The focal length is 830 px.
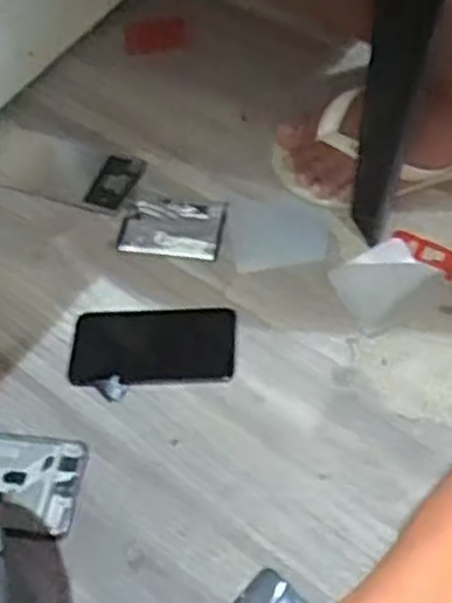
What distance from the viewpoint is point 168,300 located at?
739 millimetres

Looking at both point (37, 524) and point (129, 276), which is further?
point (129, 276)

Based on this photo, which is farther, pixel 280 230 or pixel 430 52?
pixel 280 230

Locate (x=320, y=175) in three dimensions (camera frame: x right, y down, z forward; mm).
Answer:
(87, -116, 754)

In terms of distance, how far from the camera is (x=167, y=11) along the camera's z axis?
96.2cm

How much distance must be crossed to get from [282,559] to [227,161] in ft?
1.246

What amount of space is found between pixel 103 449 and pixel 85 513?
51mm

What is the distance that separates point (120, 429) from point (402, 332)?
0.795 ft

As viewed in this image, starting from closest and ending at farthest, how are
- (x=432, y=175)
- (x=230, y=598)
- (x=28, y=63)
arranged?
(x=230, y=598) → (x=432, y=175) → (x=28, y=63)

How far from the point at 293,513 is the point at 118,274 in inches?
10.57

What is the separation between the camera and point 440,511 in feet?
1.035

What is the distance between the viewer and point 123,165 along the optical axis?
2.717ft

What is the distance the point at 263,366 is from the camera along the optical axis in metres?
0.689

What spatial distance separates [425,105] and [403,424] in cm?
26.6

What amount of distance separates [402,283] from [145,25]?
18.44 inches

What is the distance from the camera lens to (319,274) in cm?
71.6

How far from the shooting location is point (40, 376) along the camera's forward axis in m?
0.710

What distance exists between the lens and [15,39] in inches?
33.46

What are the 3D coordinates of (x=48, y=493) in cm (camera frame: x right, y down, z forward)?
(-13.5, 14.5, 65.6)

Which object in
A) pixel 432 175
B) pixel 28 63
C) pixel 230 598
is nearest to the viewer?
pixel 230 598

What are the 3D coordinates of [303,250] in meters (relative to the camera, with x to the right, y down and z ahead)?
(0.068, -0.045, 0.730)

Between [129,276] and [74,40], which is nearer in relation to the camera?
[129,276]

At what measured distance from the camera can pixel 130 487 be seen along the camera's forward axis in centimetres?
65.4
